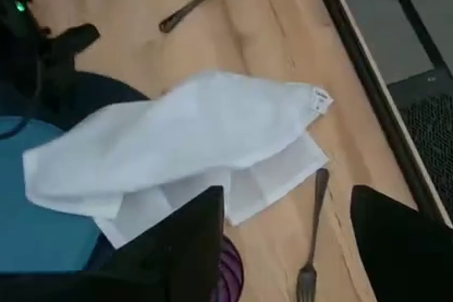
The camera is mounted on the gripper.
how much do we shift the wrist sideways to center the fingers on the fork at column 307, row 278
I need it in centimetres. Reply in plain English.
Measured left/right from the fingertips, the fork at column 307, row 278 sits 6.4 centimetres right.
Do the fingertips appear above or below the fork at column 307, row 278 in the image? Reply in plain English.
The fingertips appear above the fork at column 307, row 278 in the image.
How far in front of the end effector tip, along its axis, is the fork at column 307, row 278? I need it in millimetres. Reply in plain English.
Measured along the approach axis, the fingertips are short of the fork at column 307, row 278 by 280 millimetres.
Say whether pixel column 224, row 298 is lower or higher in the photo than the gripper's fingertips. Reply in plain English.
In the photo, pixel column 224, row 298 appears lower than the gripper's fingertips.
